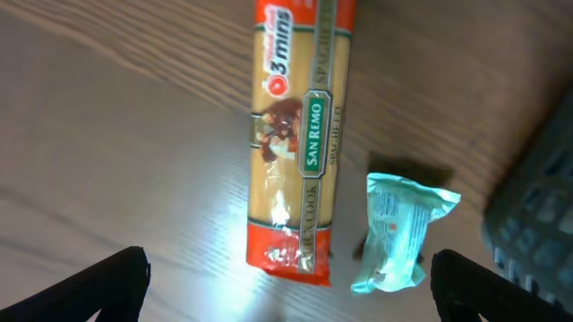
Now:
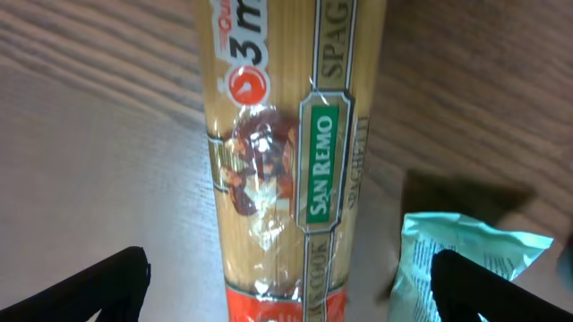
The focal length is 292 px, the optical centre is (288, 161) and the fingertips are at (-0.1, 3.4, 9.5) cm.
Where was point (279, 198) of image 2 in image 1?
[289, 151]
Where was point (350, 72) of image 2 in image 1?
[330, 80]
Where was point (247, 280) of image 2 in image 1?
[264, 212]
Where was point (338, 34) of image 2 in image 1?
[324, 62]
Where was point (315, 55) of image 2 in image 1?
[312, 71]
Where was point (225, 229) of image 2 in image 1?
[254, 174]
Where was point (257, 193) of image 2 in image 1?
[277, 147]
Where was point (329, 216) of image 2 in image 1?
[318, 167]
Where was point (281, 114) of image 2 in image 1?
[293, 101]
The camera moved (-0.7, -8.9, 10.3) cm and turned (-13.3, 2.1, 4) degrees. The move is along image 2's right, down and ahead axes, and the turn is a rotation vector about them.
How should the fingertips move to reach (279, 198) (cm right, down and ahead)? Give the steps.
In image 1: (289, 151)
Lens distortion: small
Without the rotation = (289, 151) rotated by (13.3, -2.1, -4) degrees = (275, 82)
Shift in y = 82 - 198 = -116 px
Pixels from centre = 82 - 161 = -79 px
Depth = (focal length * move down - pixels from centre * move ahead) / shift = (292 * (-8.9) - (-79) * 10.3) / (-116) = (-2598.8 - (-813.7)) / (-116) = -1785.1 / (-116) = 15.4 cm
Right of the camera = (x - centre x) * depth / focal length = (279 - 288) * 15.4 / 292 = -0.5 cm
Down from the camera = (y - centre y) * depth / focal length = (198 - 161) * 15.4 / 292 = 2.0 cm
From the fingertips = (right, down, depth) - fingertips = (-0.5, 2.0, 15.4) - (-0.1, 3.4, 9.5) = (-0.4, -1.4, 5.9) cm
Between the fingers? no
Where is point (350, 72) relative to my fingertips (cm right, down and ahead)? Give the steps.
In image 1: (330, 80)
Lens distortion: small
Without the rotation = (330, 80) rotated by (13.3, -2.1, -4) degrees = (314, -2)
Shift in y = -2 - 72 = -74 px
Pixels from centre = -2 - 161 = -163 px
Depth = (focal length * move down - pixels from centre * move ahead) / shift = (292 * (-8.9) - (-163) * 10.3) / (-74) = (-2598.8 - (-1678.9)) / (-74) = -919.9 / (-74) = 12.4 cm
Right of the camera = (x - centre x) * depth / focal length = (350 - 288) * 12.4 / 292 = 2.6 cm
Down from the camera = (y - centre y) * depth / focal length = (72 - 161) * 12.4 / 292 = -3.8 cm
From the fingertips = (right, down, depth) - fingertips = (2.6, -3.8, 12.4) - (-0.1, 3.4, 9.5) = (2.7, -7.2, 2.9) cm
Between the fingers? no
